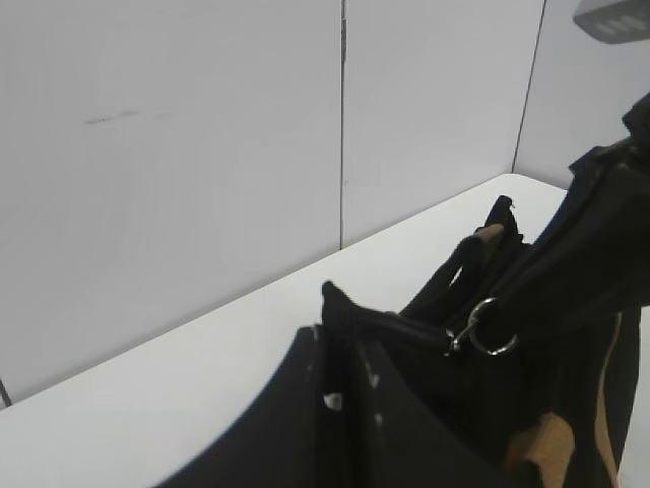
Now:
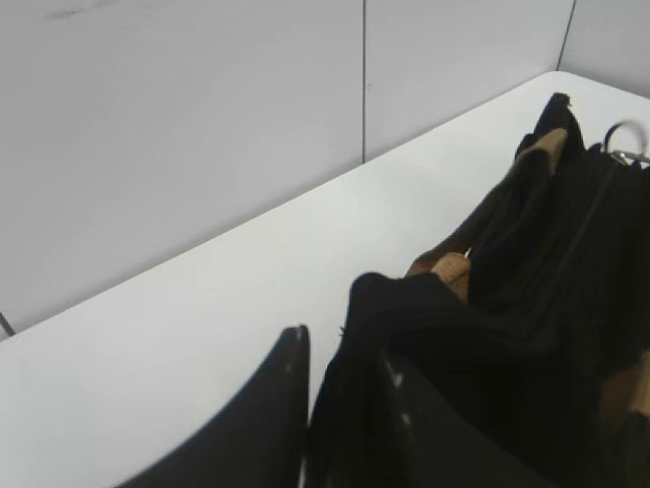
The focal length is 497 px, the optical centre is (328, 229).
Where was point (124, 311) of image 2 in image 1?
[119, 381]
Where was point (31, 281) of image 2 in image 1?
[38, 350]
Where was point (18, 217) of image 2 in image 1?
[35, 290]
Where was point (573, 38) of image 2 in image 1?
[523, 145]
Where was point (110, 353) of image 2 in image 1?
[105, 420]
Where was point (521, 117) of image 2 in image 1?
[481, 211]
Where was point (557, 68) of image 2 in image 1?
[511, 171]
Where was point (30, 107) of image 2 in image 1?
[60, 195]
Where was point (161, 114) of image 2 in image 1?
[169, 202]
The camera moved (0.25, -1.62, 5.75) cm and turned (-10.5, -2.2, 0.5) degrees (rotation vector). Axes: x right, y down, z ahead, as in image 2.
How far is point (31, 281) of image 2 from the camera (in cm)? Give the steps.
Match in image 1: (38, 350)
Lens distortion: small
With the camera's turn undone = (38, 350) rotated by (10.5, 2.2, -0.5) degrees = (71, 257)
Shift in x = 71 − 31 = 40 px
Pixels from centre = 71 − 328 = -257 px
Depth = (focal length × move right − pixels from centre × move ahead) ÷ shift = (497 × 0.25 − (-257) × 5.75) ÷ 40 = (124.25 − (-1477.75)) ÷ 40 = 1602 ÷ 40 = 40.0 cm
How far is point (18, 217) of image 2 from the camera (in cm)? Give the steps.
Match in image 1: (35, 290)
Lens distortion: small
With the camera's turn undone = (35, 290) rotated by (10.5, 2.2, -0.5) degrees = (62, 201)
Shift in x = 62 − 18 = 44 px
Pixels from centre = 62 − 328 = -266 px
Depth = (focal length × move right − pixels from centre × move ahead) ÷ shift = (497 × 0.25 − (-266) × 5.75) ÷ 44 = (124.25 − (-1529.5)) ÷ 44 = 1653.75 ÷ 44 = 37.6 cm
